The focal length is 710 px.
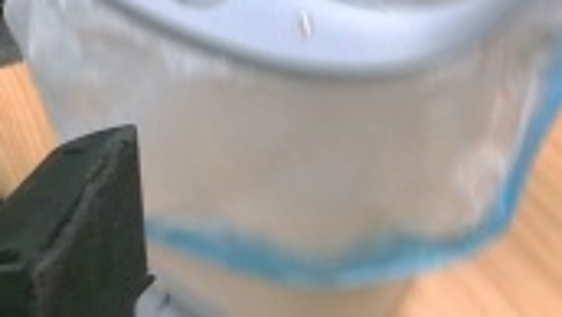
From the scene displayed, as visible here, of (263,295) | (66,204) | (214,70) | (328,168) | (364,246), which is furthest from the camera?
(263,295)

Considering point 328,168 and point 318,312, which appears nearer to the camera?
point 328,168

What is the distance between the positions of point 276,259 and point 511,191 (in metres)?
0.103

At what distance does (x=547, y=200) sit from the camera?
517 mm

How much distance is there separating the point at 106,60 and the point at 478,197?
5.89 inches

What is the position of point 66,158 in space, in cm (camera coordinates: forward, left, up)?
(9.1, 2.7, 0.0)

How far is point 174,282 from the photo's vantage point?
0.383 meters

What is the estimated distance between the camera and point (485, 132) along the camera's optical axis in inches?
10.56

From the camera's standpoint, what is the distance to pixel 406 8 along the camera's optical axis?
23.1cm

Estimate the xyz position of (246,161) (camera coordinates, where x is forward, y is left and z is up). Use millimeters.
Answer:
(251, 12, -1)

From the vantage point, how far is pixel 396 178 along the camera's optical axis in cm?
25.5

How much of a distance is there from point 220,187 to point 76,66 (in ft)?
0.227

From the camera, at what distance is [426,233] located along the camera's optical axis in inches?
11.16

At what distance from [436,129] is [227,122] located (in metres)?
0.072

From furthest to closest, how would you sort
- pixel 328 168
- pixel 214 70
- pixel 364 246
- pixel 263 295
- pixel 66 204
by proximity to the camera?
1. pixel 263 295
2. pixel 364 246
3. pixel 328 168
4. pixel 214 70
5. pixel 66 204

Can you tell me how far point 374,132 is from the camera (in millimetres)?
237

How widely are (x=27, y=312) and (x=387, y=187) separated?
0.200 m

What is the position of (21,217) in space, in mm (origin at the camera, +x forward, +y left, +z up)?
(77, 28, -6)

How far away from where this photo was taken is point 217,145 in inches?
9.79

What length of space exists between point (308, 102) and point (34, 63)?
12.5 cm

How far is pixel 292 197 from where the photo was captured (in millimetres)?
262

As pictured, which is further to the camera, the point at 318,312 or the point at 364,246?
the point at 318,312

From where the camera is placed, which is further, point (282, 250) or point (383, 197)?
point (282, 250)
